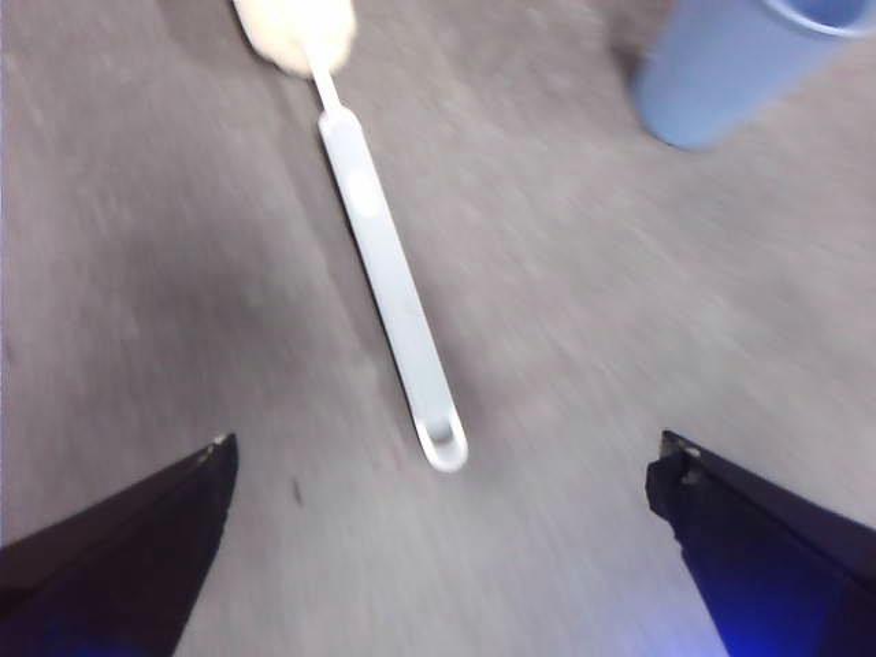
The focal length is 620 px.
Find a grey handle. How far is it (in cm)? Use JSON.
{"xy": [435, 420], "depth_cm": 26.8}
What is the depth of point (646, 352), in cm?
31.5
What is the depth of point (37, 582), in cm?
6.2
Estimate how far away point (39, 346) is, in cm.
24.9
